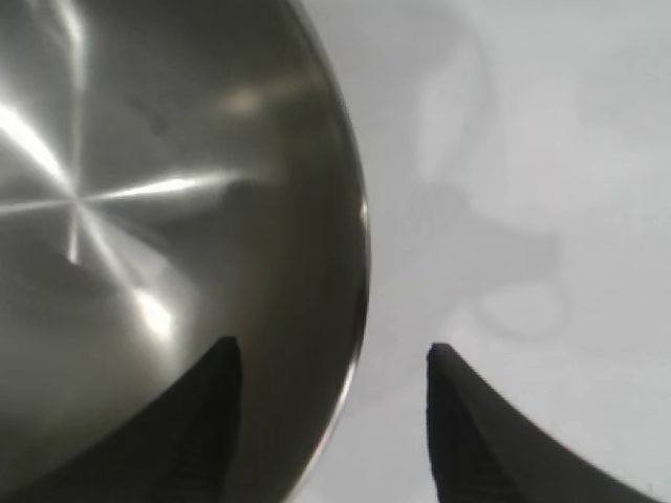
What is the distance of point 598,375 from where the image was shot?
0.230 meters

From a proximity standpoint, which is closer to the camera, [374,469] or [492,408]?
[492,408]

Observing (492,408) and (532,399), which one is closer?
(492,408)

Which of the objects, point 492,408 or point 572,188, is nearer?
point 492,408

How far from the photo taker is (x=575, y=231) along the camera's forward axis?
21.8cm

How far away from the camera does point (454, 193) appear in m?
0.217

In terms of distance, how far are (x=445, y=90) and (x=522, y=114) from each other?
3.2cm

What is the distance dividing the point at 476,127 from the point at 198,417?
16.3 centimetres

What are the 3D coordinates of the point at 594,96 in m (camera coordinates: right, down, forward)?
(0.098, -0.055, 0.207)

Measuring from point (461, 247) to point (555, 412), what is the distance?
3.30 inches

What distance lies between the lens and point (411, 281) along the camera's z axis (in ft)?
0.737

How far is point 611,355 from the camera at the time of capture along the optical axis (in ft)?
0.747

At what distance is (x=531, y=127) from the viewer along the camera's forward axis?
21.1 centimetres

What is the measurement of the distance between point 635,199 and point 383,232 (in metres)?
0.100

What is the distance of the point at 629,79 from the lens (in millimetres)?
206

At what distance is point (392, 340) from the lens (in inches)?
9.06

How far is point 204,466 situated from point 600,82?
0.637 feet

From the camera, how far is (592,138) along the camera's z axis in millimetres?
211

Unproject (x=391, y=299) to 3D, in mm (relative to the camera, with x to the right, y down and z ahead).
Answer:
(22, 25, 226)

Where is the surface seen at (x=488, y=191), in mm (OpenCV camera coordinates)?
(60, -20, 216)

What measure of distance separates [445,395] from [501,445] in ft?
0.083
